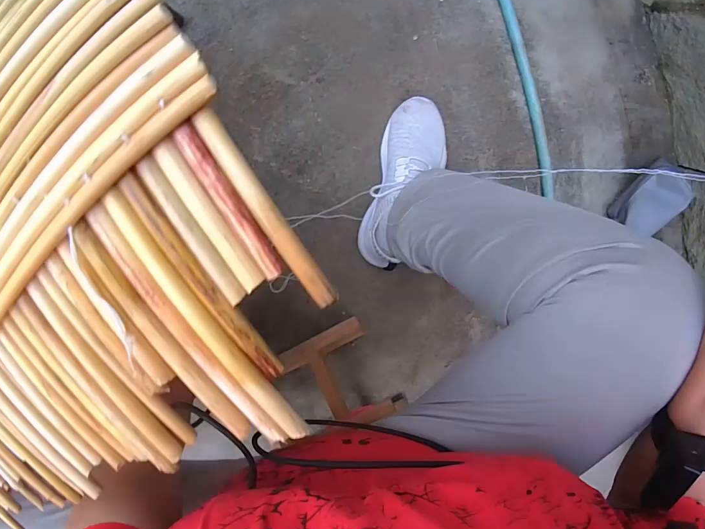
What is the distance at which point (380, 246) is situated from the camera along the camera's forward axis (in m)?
0.536

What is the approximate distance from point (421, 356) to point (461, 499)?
55.0 centimetres

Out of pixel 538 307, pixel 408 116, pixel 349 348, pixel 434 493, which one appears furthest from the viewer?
pixel 349 348

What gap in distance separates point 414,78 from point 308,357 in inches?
18.99

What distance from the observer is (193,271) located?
12.9 cm

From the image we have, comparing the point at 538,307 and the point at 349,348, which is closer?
the point at 538,307

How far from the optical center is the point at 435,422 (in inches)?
12.88

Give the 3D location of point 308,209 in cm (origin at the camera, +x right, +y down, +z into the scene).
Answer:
(-6.8, -8.4, 60.3)

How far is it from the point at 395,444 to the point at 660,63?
31.74 inches

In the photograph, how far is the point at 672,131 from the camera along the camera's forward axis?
1.867 ft

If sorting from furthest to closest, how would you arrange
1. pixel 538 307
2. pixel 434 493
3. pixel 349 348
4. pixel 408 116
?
pixel 349 348, pixel 408 116, pixel 538 307, pixel 434 493

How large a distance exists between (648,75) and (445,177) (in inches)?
21.58

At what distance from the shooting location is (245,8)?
0.483 meters

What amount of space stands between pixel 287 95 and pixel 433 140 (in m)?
0.222

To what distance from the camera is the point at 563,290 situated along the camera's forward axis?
26.2 cm

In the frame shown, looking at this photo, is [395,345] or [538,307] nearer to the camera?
[538,307]

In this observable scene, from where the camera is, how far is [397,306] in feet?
2.173

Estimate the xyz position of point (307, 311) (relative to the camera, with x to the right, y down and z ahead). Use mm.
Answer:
(-73, 76, 634)

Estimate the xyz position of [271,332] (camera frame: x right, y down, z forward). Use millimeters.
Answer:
(-134, 109, 632)

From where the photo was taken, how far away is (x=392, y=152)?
547mm

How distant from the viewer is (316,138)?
562 millimetres

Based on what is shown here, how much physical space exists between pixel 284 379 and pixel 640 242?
59.1cm

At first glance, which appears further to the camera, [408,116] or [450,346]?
[450,346]
